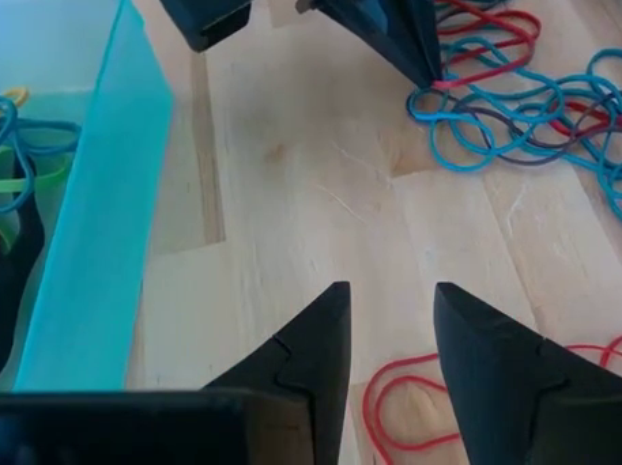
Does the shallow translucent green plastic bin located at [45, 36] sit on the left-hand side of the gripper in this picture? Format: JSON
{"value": true}
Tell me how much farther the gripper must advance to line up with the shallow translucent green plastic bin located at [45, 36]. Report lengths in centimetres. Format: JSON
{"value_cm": 15.4}
